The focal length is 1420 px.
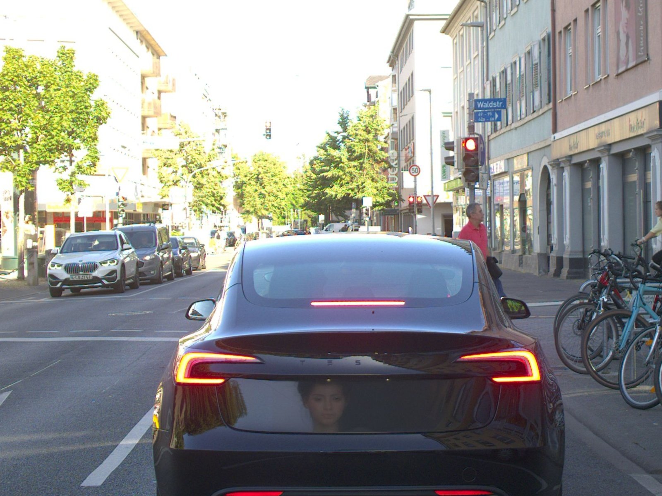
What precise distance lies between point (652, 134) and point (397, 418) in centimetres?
2421

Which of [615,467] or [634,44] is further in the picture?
[634,44]

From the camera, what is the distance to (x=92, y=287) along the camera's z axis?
34.8 meters

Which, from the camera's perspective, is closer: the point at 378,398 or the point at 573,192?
the point at 378,398

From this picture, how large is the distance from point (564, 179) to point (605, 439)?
2951 cm

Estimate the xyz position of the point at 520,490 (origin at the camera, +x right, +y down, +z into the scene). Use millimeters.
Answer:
(737, 938, 5504)

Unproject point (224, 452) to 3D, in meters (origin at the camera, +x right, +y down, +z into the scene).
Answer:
(-0.43, 0.83, 5.80)

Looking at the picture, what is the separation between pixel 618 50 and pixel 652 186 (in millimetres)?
4228

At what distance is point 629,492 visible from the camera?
798cm

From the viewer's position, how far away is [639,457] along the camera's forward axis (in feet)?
30.0

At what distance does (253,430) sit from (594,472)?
11.3 feet

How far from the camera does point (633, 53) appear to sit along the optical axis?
100 feet

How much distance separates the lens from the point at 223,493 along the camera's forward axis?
18.8ft

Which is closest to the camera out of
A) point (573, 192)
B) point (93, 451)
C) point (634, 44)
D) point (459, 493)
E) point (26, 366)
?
point (459, 493)

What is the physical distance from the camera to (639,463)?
29.8 feet

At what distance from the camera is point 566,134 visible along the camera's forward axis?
39376 millimetres

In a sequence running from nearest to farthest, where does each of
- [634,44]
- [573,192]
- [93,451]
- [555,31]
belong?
1. [93,451]
2. [634,44]
3. [573,192]
4. [555,31]

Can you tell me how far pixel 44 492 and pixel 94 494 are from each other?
1.00 ft

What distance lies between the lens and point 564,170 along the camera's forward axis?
4030 cm

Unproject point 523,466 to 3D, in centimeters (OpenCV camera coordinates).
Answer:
(78, 87, 571)

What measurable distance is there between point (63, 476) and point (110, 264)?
26141mm

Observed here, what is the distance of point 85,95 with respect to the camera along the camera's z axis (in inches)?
2115
